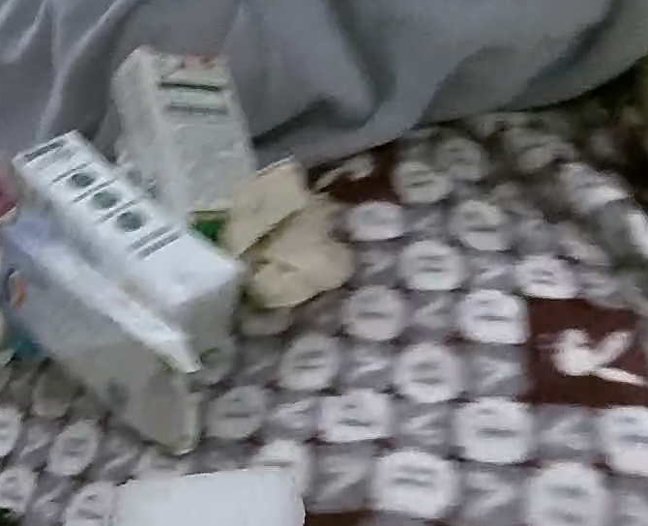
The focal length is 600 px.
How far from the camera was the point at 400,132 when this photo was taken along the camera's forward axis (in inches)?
11.65

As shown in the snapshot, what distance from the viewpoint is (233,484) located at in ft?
0.378

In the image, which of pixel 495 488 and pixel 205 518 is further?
pixel 495 488

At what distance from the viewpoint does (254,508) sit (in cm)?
11.1

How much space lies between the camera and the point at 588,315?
0.223 metres

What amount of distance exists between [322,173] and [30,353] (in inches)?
7.03

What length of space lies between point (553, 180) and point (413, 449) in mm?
148

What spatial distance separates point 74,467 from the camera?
0.220 meters

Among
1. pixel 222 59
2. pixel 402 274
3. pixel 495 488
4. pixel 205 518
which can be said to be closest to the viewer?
pixel 205 518

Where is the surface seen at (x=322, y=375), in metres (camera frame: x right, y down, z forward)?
(0.000, 0.043, 0.227)

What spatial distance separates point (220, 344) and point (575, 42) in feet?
0.747

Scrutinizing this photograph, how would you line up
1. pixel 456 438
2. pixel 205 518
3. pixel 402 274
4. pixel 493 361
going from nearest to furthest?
pixel 205 518 < pixel 456 438 < pixel 493 361 < pixel 402 274

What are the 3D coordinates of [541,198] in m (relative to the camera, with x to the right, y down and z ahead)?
(0.103, -0.035, 0.271)

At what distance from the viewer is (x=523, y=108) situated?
307 mm

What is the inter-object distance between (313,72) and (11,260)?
0.175 meters

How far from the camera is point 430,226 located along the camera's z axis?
274mm

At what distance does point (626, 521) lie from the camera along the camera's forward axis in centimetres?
14.9

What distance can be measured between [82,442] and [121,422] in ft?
0.064

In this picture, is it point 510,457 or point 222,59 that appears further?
point 222,59

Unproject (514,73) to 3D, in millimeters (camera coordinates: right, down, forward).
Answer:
(95, -98, 275)

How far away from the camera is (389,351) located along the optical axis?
22.9cm
